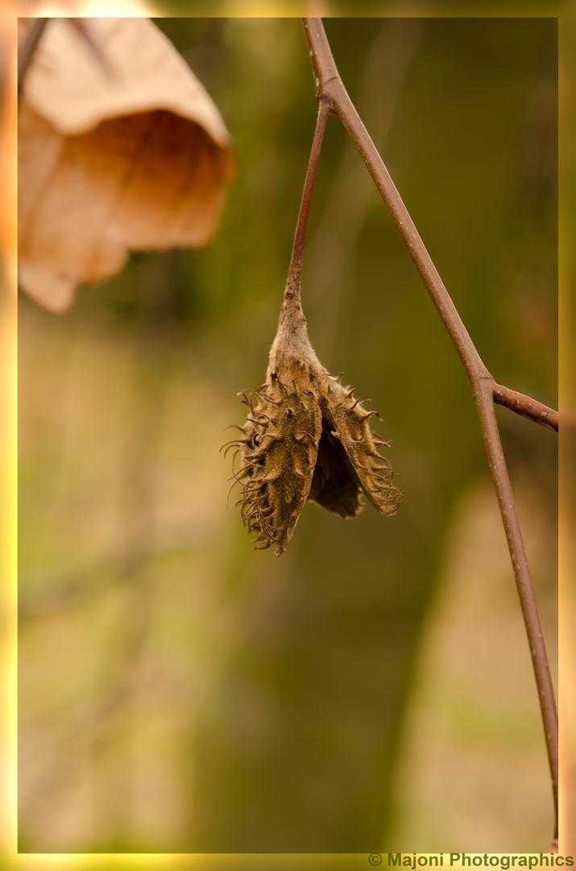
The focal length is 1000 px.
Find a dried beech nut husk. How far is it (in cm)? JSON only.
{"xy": [305, 442], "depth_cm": 9.5}
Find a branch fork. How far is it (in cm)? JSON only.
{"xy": [467, 360], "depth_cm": 8.6}
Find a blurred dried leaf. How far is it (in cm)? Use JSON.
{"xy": [112, 154], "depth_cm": 12.8}
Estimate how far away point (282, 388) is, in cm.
9.6
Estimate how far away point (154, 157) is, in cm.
12.9
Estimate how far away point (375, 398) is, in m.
0.19
